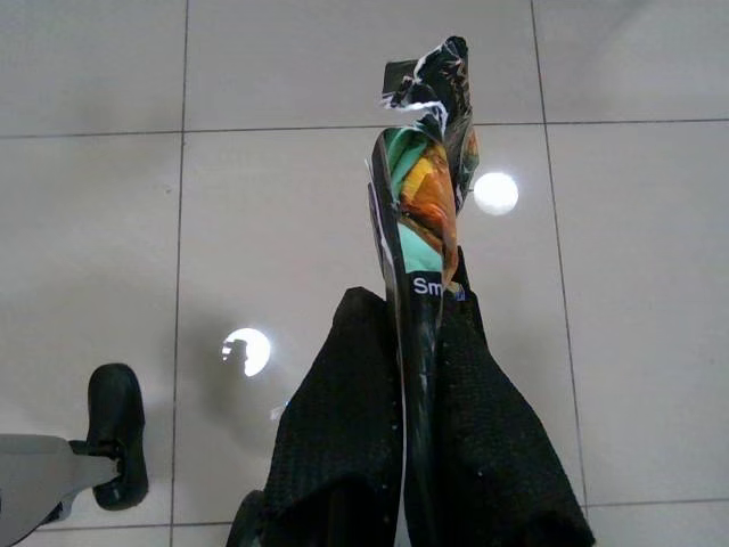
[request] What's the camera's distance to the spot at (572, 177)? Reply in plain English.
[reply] It's about 721 mm away.
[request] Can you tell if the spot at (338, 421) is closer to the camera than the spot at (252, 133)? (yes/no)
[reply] yes
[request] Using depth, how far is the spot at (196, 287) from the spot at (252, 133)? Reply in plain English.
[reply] I get 252 mm.
